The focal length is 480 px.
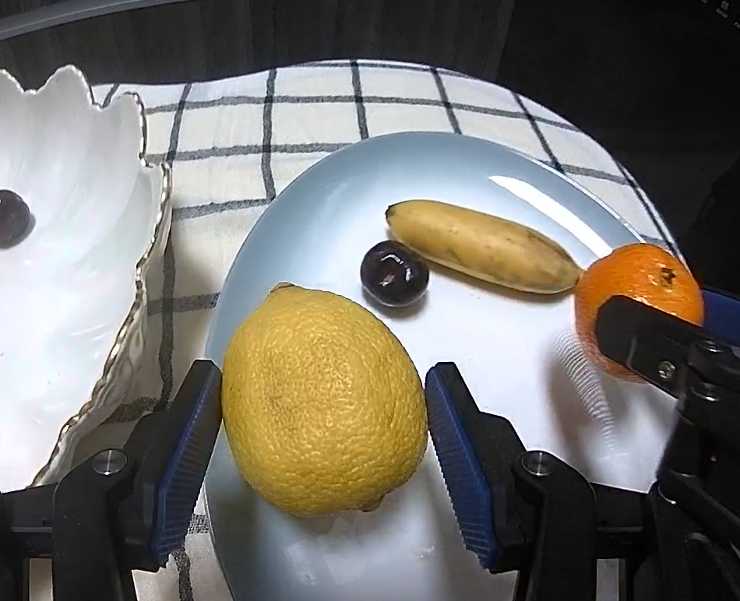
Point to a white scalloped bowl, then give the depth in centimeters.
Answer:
(56,126), 21.0 centimeters

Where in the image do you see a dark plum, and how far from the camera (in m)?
(7, 216), 0.194 m

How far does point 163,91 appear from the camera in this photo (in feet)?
0.990

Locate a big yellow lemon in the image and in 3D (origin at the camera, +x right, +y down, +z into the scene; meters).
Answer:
(321,398), at (-0.011, 0.022, 0.106)

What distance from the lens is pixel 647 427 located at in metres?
0.188

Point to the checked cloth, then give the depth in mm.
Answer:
(329, 103), 303 mm

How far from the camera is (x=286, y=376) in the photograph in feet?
0.358

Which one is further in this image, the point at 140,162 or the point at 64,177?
the point at 64,177

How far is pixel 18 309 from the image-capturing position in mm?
186

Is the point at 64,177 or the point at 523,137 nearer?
the point at 64,177

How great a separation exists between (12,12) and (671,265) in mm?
865

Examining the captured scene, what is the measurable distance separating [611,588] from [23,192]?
339 millimetres

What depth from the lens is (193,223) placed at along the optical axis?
233mm

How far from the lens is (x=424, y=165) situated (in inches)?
9.91

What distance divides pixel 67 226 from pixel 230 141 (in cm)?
11.2

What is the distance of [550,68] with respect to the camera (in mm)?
654

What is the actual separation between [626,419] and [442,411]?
0.447 ft

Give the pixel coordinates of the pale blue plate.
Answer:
[484, 578]

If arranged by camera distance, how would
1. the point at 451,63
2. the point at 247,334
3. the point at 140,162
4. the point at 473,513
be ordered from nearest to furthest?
the point at 473,513 → the point at 247,334 → the point at 140,162 → the point at 451,63

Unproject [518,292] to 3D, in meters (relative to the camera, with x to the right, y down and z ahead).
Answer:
(0.072, -0.003, 0.224)

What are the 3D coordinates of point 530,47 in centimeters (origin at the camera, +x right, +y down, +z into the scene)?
(27.8, -41.0, 68.3)

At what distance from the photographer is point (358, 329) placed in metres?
0.118
